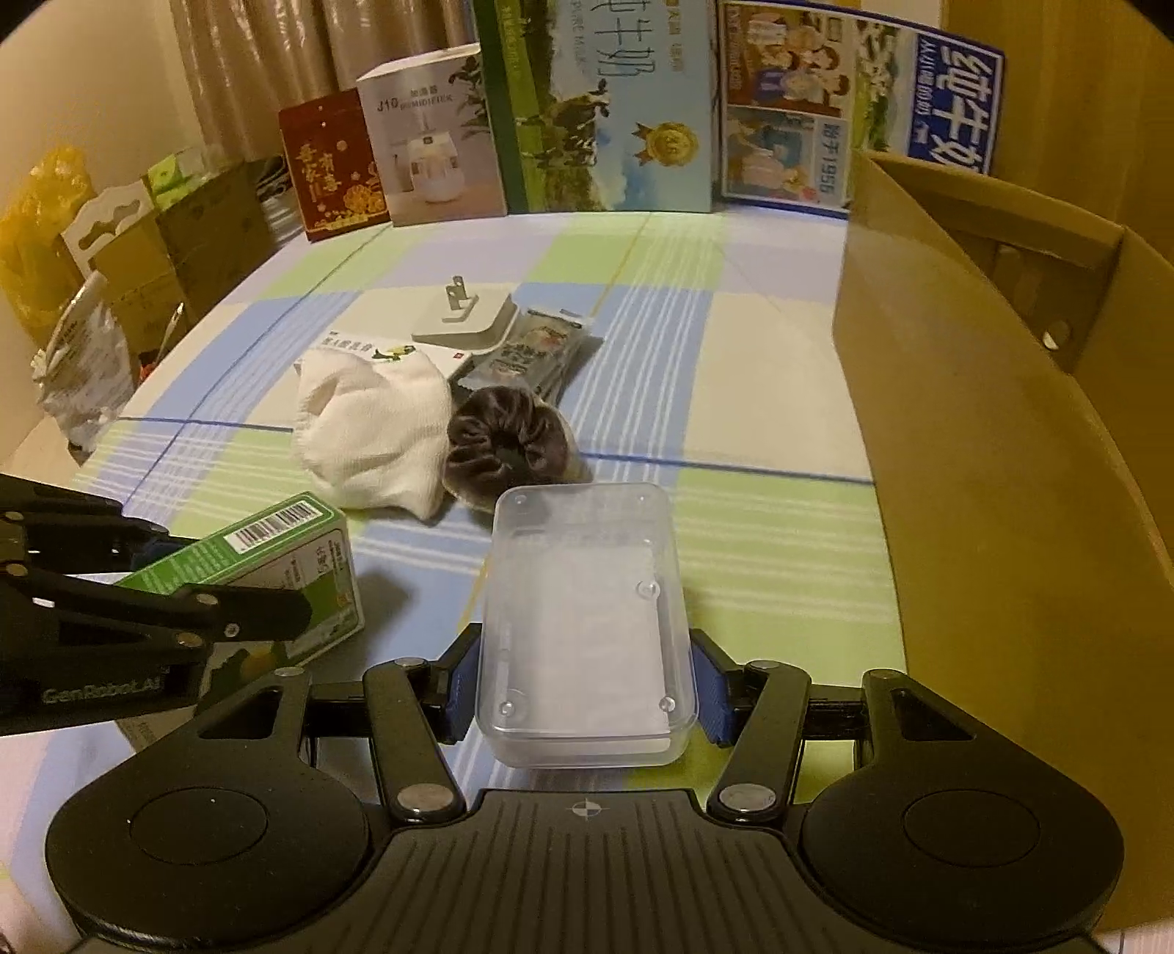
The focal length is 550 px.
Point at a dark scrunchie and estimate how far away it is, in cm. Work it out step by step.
Pixel: (507, 439)
Endpoints: (444, 468), (560, 417)
Span in pixels = sqrt((560 - 444)**2 + (468 - 417)**2) = 127 px
True span ~ 5.5 cm
Depth = focal length * true span / span in pixels = 550 * 5.5 / 127 = 23.8 cm
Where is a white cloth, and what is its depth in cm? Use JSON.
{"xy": [373, 419], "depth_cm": 24.3}
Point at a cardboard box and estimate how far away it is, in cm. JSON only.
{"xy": [1004, 326], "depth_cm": 10.9}
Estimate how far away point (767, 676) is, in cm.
9.4
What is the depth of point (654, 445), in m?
0.27
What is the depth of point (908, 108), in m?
0.34
